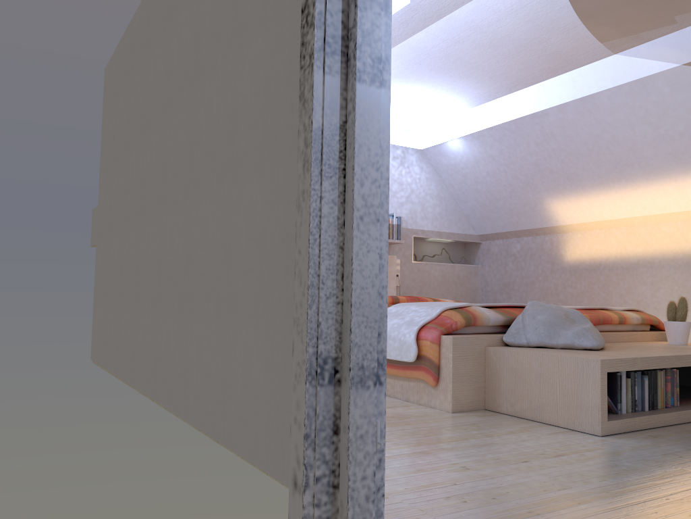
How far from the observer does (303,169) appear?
1.33 m

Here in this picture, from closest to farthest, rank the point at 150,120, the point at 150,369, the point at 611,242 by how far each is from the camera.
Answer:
the point at 150,369 < the point at 150,120 < the point at 611,242

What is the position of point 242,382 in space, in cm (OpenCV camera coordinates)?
(-35, 42, 203)

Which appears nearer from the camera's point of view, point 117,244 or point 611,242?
point 117,244

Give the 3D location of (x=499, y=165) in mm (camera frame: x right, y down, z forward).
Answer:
(1556, -943, 6041)

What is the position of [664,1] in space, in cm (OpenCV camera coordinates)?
(196, -158, 367)

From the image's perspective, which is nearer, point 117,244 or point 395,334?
point 395,334

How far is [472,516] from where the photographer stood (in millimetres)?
1462

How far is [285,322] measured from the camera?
1.77 m

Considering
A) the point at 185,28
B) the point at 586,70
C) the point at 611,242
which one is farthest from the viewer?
the point at 611,242

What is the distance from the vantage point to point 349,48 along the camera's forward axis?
4.44 ft

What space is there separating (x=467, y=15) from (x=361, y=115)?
296cm

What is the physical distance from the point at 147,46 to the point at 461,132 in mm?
3433

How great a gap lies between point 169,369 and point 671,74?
3.94m

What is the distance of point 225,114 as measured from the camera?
232 cm

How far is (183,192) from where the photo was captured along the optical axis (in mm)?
2762

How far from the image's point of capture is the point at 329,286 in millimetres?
1304

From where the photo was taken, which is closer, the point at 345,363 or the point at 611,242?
the point at 345,363

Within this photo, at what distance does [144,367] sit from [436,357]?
1.58 m

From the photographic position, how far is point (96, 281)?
476 centimetres

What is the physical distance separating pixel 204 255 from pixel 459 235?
4.85 metres

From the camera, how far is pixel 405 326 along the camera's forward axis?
310cm

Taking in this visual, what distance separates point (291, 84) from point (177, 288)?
1323 mm
